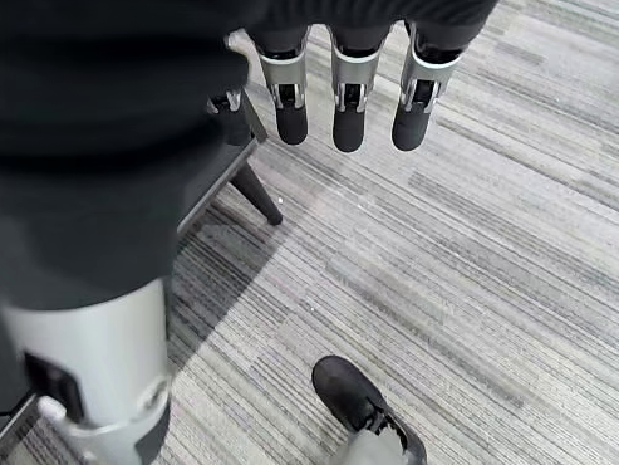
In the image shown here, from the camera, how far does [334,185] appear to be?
0.687 metres

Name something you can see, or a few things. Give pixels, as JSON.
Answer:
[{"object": "striped grey floor", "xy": [564, 229]}]

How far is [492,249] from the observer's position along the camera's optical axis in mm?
586

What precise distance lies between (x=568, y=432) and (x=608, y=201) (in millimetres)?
331

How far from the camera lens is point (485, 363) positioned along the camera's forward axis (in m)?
0.532

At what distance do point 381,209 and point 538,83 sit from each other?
1.151 feet

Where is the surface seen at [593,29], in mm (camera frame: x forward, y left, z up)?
(696, -504, 360)

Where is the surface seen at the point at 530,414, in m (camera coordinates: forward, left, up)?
(0.500, -0.281, -0.231)

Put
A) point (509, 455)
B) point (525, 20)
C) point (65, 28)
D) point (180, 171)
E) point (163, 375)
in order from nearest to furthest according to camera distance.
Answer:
point (65, 28) < point (180, 171) < point (163, 375) < point (509, 455) < point (525, 20)

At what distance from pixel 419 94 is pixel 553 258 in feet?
1.755

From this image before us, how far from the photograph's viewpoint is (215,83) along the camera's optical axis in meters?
0.070

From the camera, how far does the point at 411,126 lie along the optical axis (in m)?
0.166

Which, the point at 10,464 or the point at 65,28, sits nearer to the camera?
the point at 65,28

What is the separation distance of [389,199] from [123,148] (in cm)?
61.6

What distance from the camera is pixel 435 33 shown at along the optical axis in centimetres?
9.3

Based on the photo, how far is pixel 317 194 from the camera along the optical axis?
687 mm

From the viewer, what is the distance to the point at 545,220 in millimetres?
586

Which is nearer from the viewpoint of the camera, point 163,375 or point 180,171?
point 180,171
